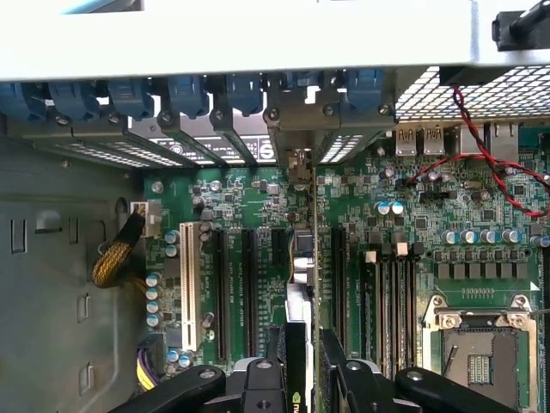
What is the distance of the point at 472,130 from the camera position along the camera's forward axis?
121mm

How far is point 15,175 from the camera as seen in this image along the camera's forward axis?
0.448 feet

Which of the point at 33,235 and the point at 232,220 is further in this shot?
the point at 232,220

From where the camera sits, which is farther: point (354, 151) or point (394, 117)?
point (354, 151)

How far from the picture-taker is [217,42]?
8.4cm

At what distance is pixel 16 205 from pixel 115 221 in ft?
0.26

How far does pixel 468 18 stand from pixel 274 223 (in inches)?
6.74

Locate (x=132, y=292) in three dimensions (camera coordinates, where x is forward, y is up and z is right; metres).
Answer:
(0.236, -0.057, -0.099)

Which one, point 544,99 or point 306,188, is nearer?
point 544,99

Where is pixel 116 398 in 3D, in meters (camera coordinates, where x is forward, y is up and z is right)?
(0.210, -0.118, -0.099)

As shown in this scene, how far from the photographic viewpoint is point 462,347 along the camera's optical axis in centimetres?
23.0

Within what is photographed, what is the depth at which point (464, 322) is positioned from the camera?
22.9cm

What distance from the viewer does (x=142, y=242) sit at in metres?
0.24

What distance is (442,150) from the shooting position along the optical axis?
216 millimetres

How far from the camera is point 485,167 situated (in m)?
0.23

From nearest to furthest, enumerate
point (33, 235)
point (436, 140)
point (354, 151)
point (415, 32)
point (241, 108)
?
point (415, 32) → point (241, 108) → point (33, 235) → point (354, 151) → point (436, 140)

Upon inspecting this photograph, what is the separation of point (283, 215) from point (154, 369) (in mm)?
130

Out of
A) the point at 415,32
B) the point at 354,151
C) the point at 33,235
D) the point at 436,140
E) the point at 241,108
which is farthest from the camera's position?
the point at 436,140

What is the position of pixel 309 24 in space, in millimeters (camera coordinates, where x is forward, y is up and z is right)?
(83, 46, 9)

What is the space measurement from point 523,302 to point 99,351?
275 mm

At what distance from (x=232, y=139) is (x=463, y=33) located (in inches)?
3.77

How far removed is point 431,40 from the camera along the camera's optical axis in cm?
8.3

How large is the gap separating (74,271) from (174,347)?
0.10m
